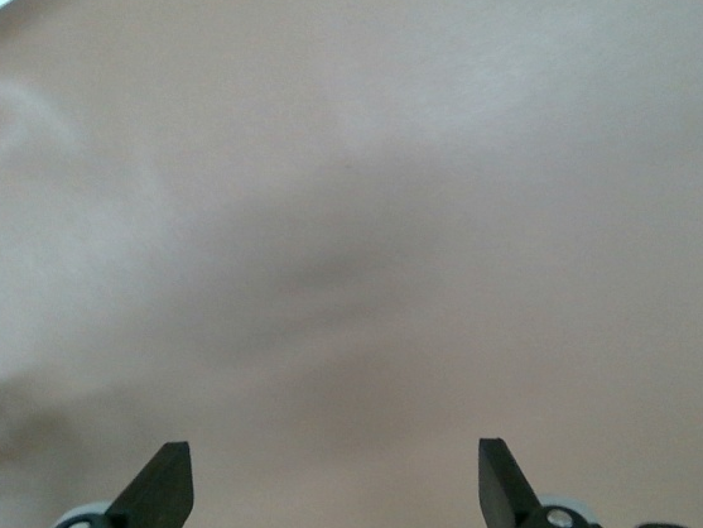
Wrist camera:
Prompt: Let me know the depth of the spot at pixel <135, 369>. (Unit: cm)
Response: 61.5 cm

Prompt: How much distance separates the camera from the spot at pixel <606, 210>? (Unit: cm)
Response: 48.9 cm

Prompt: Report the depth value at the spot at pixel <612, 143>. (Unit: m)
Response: 0.472 m

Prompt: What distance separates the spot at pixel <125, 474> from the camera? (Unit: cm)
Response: 66.1 cm

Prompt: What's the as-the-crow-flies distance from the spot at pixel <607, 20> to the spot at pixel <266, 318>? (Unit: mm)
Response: 463 mm

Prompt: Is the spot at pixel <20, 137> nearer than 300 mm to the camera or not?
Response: no

